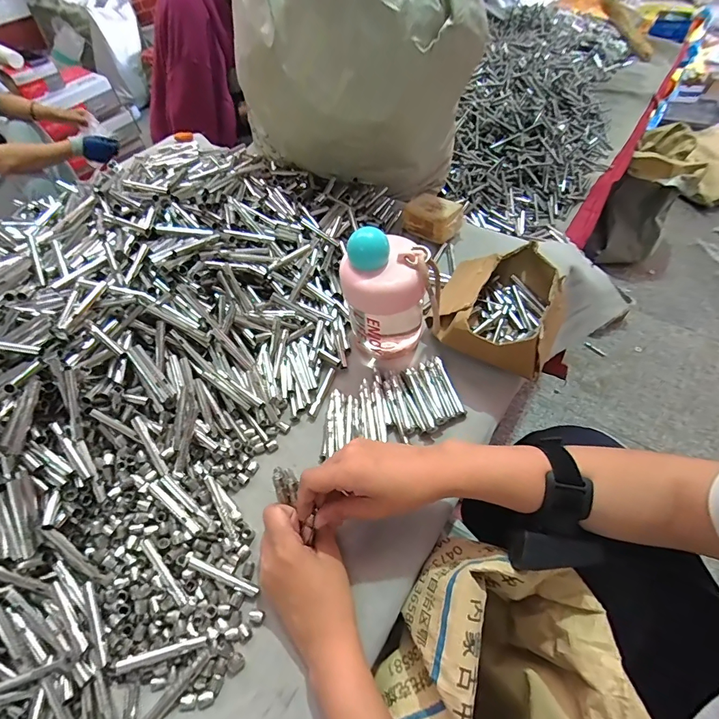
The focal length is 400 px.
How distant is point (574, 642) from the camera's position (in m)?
0.34

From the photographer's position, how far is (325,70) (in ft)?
1.64

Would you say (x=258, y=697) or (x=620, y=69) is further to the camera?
(x=620, y=69)

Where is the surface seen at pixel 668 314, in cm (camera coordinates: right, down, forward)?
(108.8, -15.7, 139.7)

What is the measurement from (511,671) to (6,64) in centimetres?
248.1

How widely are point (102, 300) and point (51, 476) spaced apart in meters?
0.18

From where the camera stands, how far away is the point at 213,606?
13.59 inches

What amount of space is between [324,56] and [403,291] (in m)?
0.33

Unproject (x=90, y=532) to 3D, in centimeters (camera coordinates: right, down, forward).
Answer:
(-23.6, 15.2, 34.8)

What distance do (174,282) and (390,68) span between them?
354 mm

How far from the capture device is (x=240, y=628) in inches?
13.18

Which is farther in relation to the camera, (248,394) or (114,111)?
(114,111)

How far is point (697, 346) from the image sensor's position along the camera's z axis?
4.279 ft

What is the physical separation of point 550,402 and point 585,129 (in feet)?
2.69

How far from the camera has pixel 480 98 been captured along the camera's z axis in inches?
38.89

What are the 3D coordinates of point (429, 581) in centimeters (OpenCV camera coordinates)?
(6.1, 19.4, 34.7)

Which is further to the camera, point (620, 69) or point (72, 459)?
point (620, 69)

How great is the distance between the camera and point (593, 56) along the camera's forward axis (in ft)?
5.45

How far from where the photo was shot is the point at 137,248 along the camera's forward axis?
1.584 ft

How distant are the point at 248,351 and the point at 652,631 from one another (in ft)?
1.56

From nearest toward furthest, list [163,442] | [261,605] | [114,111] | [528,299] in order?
[261,605] → [163,442] → [528,299] → [114,111]

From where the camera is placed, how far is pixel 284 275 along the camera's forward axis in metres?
0.54

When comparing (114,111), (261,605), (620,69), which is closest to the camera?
(261,605)
